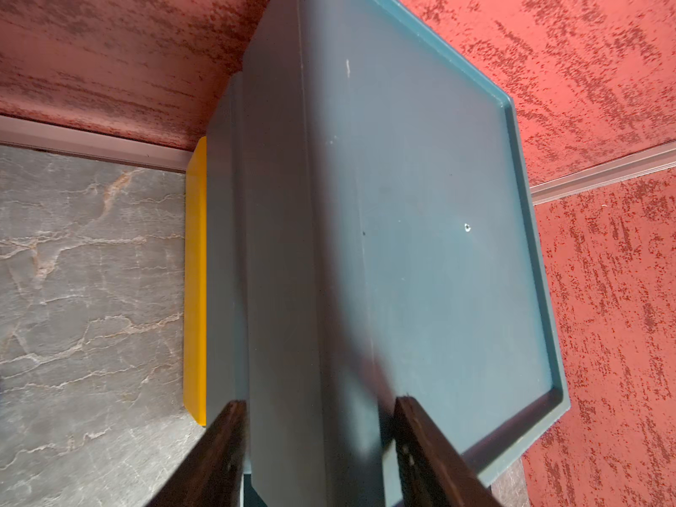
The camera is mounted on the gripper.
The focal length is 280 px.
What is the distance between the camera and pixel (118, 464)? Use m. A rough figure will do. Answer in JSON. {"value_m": 0.21}
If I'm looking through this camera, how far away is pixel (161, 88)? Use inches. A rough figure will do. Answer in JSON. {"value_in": 8}
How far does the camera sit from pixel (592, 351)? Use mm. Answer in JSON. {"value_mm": 587}
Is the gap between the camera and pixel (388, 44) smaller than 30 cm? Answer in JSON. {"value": true}
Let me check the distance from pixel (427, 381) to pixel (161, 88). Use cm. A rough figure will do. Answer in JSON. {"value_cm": 26}
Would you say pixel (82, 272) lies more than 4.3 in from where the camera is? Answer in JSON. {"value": true}
